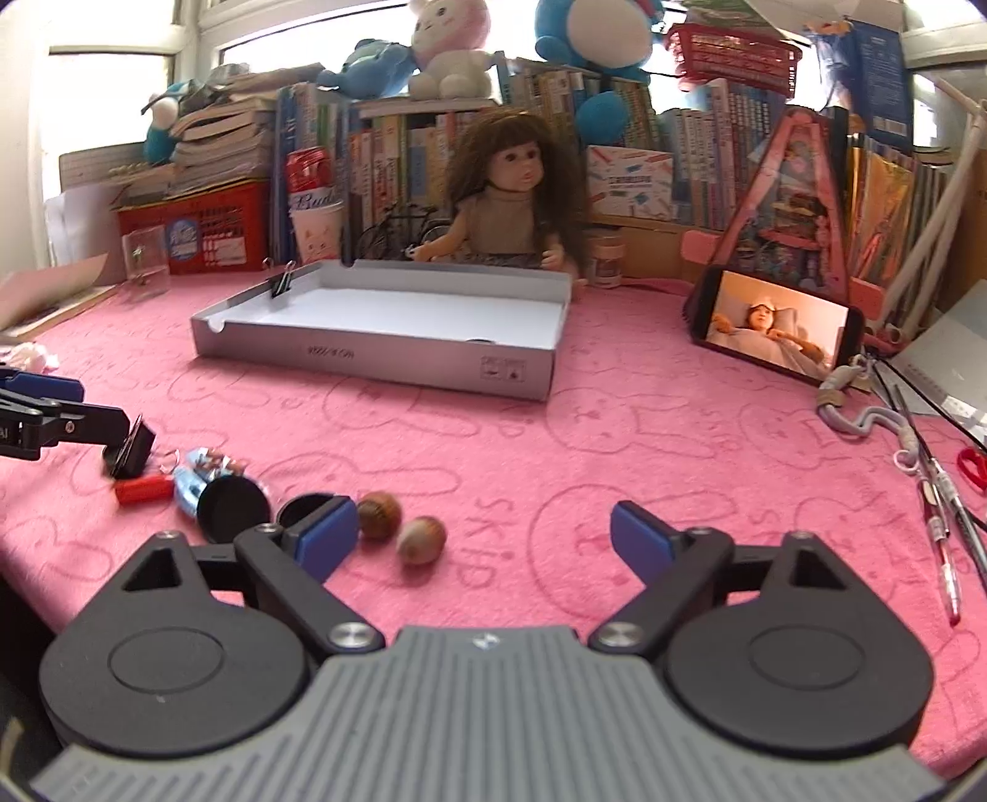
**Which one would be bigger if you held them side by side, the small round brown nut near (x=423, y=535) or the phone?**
phone

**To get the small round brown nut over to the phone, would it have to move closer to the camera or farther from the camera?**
farther

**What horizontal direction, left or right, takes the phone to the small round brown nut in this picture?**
left

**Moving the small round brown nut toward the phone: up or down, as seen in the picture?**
up

